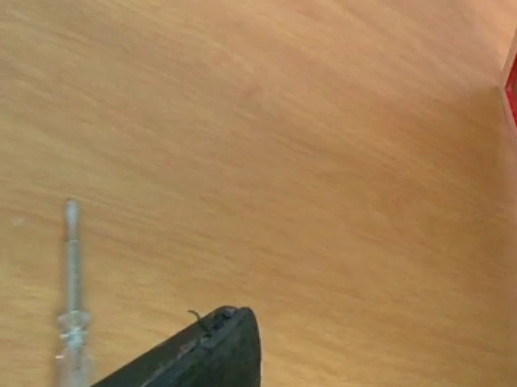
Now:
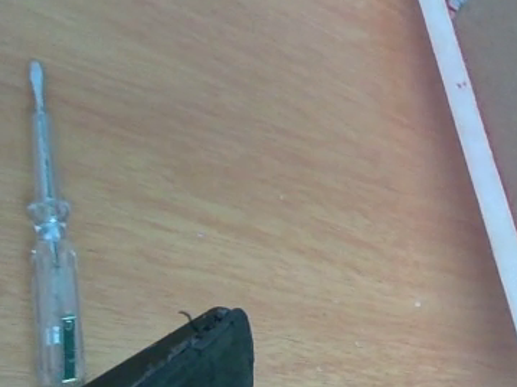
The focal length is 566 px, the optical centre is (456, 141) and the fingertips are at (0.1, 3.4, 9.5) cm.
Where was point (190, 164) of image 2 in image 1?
[190, 280]
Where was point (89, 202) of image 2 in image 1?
[106, 314]
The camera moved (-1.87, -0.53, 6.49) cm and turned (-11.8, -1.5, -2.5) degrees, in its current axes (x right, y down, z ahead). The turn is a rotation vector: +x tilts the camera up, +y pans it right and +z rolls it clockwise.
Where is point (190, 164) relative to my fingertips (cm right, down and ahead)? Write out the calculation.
In image 1: (190, 280)
Lens distortion: small
With the camera's turn undone = (190, 280) rotated by (11.8, 1.5, 2.5) degrees = (211, 149)
Disparity in x = 211 − 190 = 21 px
Pixels from centre = 211 − 456 = -245 px
Depth = (focal length × move right − pixels from centre × move ahead) ÷ disparity = (566 × (-1.87) − (-245) × 6.49) ÷ 21 = (-1058.42 − (-1590.05)) ÷ 21 = 531.63 ÷ 21 = 25.3 cm
Right of the camera = (x − centre x) × depth ÷ focal length = (190 − 456) × 25.3 ÷ 566 = -11.9 cm
Down from the camera = (y − centre y) × depth ÷ focal length = (164 − 141) × 25.3 ÷ 566 = 1.0 cm
From the fingertips = (right, down, depth) − fingertips = (-11.9, 1.0, 25.3) − (0.1, 3.4, 9.5) = (-12.0, -2.4, 15.8) cm
If I closed now, would that point be between the fingertips? no
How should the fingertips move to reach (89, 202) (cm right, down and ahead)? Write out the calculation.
In image 1: (106, 314)
Lens distortion: small
With the camera's turn undone = (106, 314) rotated by (11.8, 1.5, 2.5) degrees = (134, 177)
Disparity in x = 134 − 89 = 45 px
Pixels from centre = 134 − 456 = -322 px
Depth = (focal length × move right − pixels from centre × move ahead) ÷ disparity = (566 × (-1.87) − (-322) × 6.49) ÷ 45 = (-1058.42 − (-2089.78)) ÷ 45 = 1031.36 ÷ 45 = 22.9 cm
Right of the camera ≈ -15.0 cm
Down from the camera ≈ 2.5 cm
From the fingertips = (right, down, depth) − fingertips = (-15.0, 2.5, 22.9) − (0.1, 3.4, 9.5) = (-15.1, -0.9, 13.4) cm
If I closed now, would that point be between the fingertips? no
